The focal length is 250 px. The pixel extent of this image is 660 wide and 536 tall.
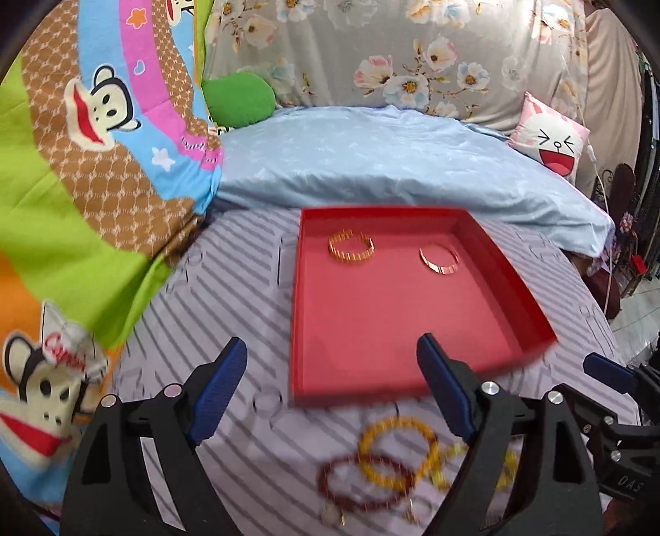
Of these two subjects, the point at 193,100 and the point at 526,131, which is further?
the point at 526,131

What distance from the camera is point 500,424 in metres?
0.050

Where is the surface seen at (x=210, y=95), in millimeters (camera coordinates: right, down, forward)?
(-467, -672, 741)

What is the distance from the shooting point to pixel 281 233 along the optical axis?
0.372m

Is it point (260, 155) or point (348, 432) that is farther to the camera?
point (260, 155)

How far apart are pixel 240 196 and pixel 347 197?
8.20 inches

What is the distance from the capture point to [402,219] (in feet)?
1.135

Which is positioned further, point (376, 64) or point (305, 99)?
point (305, 99)

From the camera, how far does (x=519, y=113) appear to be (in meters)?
0.821

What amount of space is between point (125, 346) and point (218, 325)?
0.130 meters

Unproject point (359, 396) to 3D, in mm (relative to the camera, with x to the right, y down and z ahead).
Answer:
(22, 94, 168)

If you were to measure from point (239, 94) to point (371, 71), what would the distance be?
0.580 m

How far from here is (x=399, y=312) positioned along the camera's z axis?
260mm

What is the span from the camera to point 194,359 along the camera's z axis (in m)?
0.217

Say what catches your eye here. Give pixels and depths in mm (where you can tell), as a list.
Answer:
- red tray (512, 289): 235 mm
- thin gold bangle (439, 258)
- pink face cushion (553, 136)
- green cushion (239, 97): 811 mm
- cartoon blanket (83, 165)
- blue pillow (392, 165): 492 mm

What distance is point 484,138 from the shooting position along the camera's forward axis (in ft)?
2.790

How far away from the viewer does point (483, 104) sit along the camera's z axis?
34.69 inches

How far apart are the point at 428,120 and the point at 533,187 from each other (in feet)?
2.048
